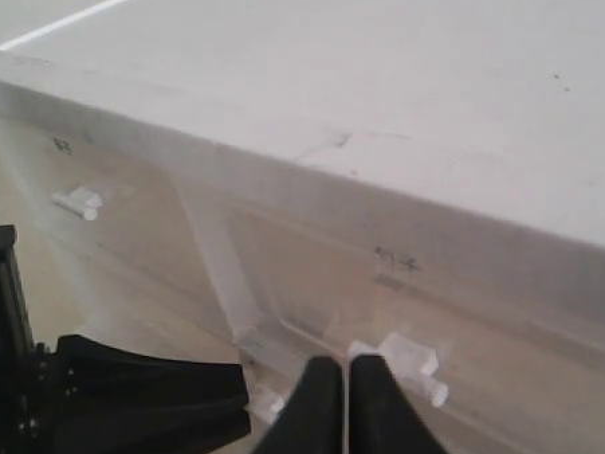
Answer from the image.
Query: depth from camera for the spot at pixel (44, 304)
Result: Looks like 564mm.
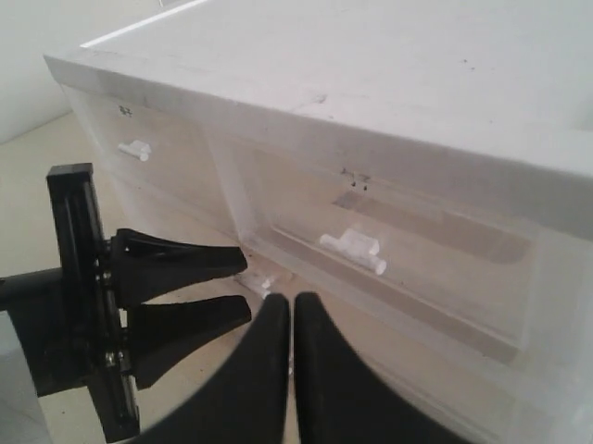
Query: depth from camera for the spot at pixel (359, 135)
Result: Looks like 145mm.
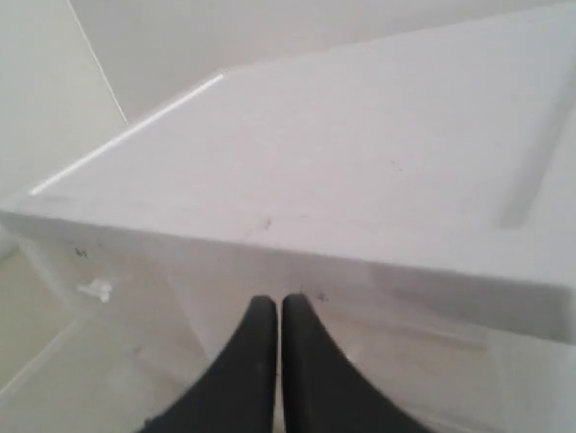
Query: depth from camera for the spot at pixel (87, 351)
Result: Looks like 578mm.
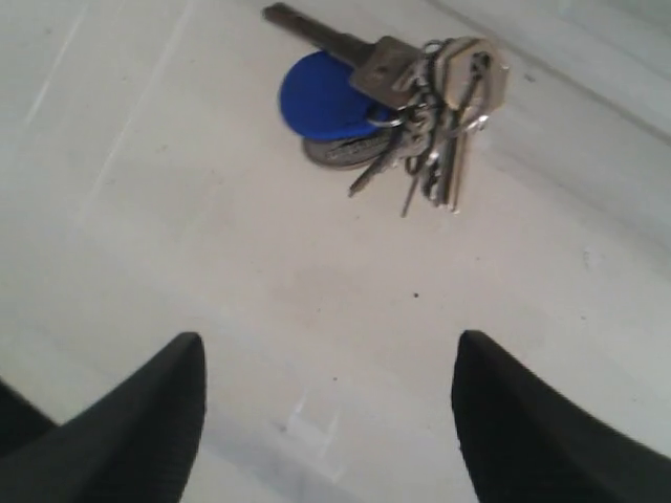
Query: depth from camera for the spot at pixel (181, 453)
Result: Looks like 102mm.
